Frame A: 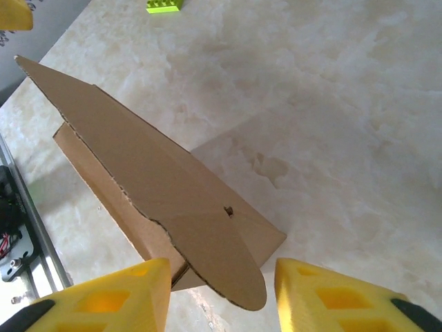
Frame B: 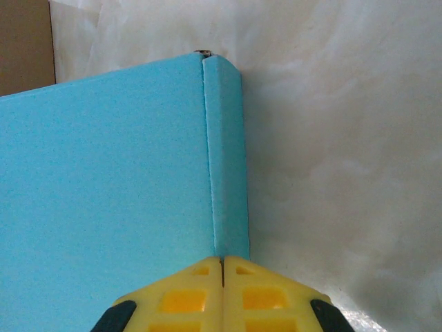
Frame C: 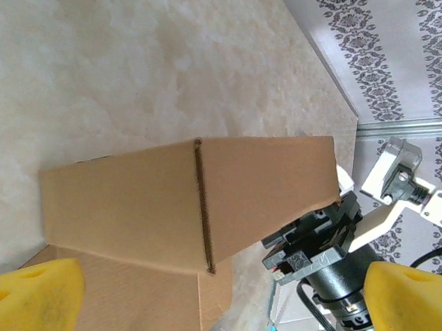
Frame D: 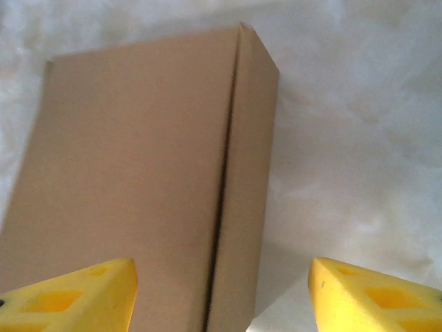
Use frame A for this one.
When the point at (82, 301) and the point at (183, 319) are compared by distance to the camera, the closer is the point at (82, 301).
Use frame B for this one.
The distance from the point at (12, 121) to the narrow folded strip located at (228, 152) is 11.0 cm.
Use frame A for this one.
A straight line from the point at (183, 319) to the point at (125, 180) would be 23.1 cm long.
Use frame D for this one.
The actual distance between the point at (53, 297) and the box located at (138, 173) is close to 6.8 cm.
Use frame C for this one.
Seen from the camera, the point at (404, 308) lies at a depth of 7.5 cm.
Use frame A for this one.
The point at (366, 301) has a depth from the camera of 6.4 cm.
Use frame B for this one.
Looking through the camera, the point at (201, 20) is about 12.2 cm away.
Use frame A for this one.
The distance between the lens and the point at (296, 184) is 27.4 cm.
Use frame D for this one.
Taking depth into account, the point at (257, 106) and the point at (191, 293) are 9.0 cm apart.
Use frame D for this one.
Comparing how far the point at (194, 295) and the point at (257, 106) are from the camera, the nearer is the point at (194, 295).
